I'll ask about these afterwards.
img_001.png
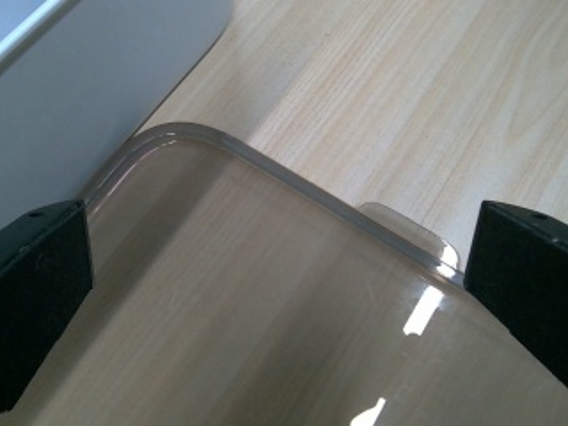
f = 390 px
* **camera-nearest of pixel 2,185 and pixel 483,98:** Pixel 2,185.
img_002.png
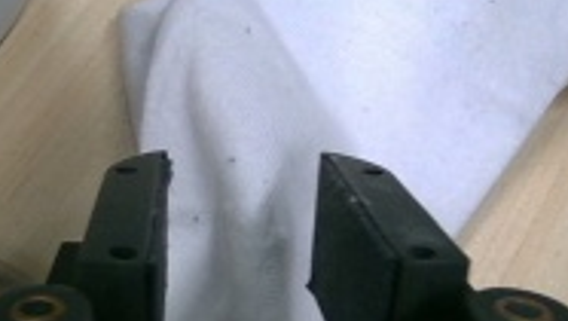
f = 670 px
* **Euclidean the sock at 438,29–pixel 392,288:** 97 millimetres.
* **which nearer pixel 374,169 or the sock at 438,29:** Pixel 374,169.
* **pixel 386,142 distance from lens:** 146 millimetres.
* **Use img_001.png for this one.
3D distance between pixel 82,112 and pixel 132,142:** 37 millimetres.
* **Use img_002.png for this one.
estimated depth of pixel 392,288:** 77 millimetres.
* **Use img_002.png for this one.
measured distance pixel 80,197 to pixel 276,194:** 50 millimetres.
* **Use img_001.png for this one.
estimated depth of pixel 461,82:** 189 millimetres.
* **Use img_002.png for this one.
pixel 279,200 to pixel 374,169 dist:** 23 millimetres.
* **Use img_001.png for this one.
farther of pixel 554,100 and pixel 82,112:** Pixel 554,100.
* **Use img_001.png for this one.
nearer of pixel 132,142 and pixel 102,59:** Pixel 102,59.
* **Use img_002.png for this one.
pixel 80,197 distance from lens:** 143 millimetres.
